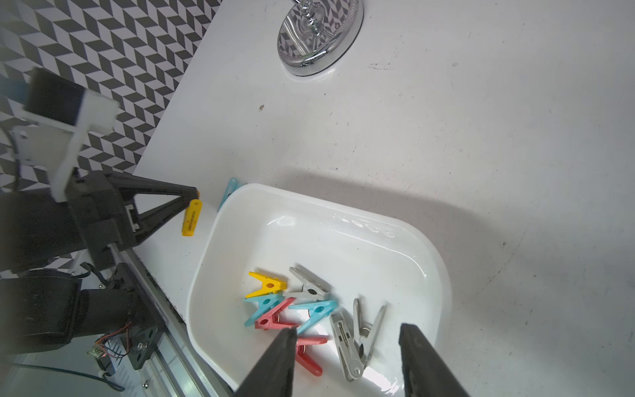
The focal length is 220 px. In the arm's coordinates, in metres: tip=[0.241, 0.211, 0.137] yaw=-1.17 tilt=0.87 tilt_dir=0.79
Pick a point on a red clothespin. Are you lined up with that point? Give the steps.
Red clothespin: pixel (268, 321)
Going straight down, the gripper lands at: (390, 307)
Offset right in the picture ~ -0.132 m
Offset up in the picture ~ -0.020 m
Picture right, in the arm's axes = (cos(yaw), sin(yaw)) = (cos(-1.17), sin(-1.17)) = (0.390, -0.921)
Picture up, in the arm's axes = (-sin(yaw), cos(yaw)) = (0.921, 0.390)
Move = offset right * picture right + offset up * picture up = -0.132 * (0.390, -0.921) + (-0.020) * (0.921, 0.390) = (-0.070, 0.114) m
Goal = tip + move = (0.241, 0.211) + (-0.070, 0.114) = (0.171, 0.325) m
Length of the move = sqrt((-0.070)**2 + 0.114**2) = 0.134 m
Lined up (within 0.02 m)? 0.134 >= 0.02, so no
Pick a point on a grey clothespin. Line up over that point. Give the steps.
Grey clothespin: pixel (354, 345)
Going straight down, the gripper lands at: (390, 307)
Offset right in the picture ~ -0.034 m
Offset up in the picture ~ -0.031 m
Picture right, in the arm's axes = (cos(yaw), sin(yaw)) = (cos(-1.17), sin(-1.17)) = (0.390, -0.921)
Picture up, in the arm's axes = (-sin(yaw), cos(yaw)) = (0.921, 0.390)
Move = offset right * picture right + offset up * picture up = -0.034 * (0.390, -0.921) + (-0.031) * (0.921, 0.390) = (-0.042, 0.019) m
Goal = tip + move = (0.241, 0.211) + (-0.042, 0.019) = (0.199, 0.230) m
Length of the move = sqrt((-0.042)**2 + 0.019**2) = 0.046 m
Lined up before moving (within 0.02 m)? 0.046 >= 0.02, so no
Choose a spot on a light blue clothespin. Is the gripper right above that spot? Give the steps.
Light blue clothespin: pixel (320, 309)
Going straight down, the gripper lands at: (390, 307)
Offset right in the picture ~ -0.069 m
Offset up in the picture ~ -0.004 m
Picture right, in the arm's axes = (cos(yaw), sin(yaw)) = (cos(-1.17), sin(-1.17)) = (0.390, -0.921)
Picture up, in the arm's axes = (-sin(yaw), cos(yaw)) = (0.921, 0.390)
Move = offset right * picture right + offset up * picture up = -0.069 * (0.390, -0.921) + (-0.004) * (0.921, 0.390) = (-0.031, 0.062) m
Goal = tip + move = (0.241, 0.211) + (-0.031, 0.062) = (0.210, 0.273) m
Length of the move = sqrt((-0.031)**2 + 0.062**2) = 0.069 m
Lined up (within 0.02 m)? 0.069 >= 0.02, so no
